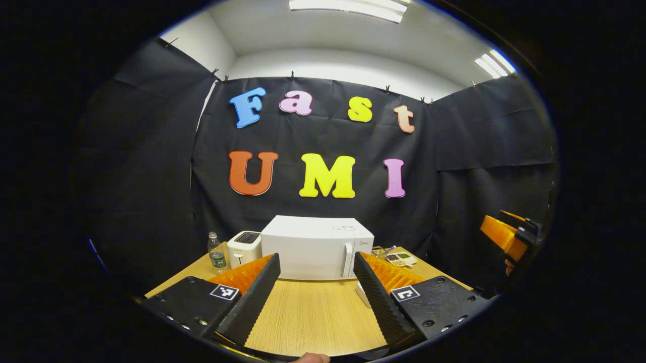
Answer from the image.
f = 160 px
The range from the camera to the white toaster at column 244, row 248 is 49 centimetres.
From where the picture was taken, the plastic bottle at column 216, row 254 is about 43 centimetres away.
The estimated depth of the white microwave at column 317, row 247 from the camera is 49 centimetres.
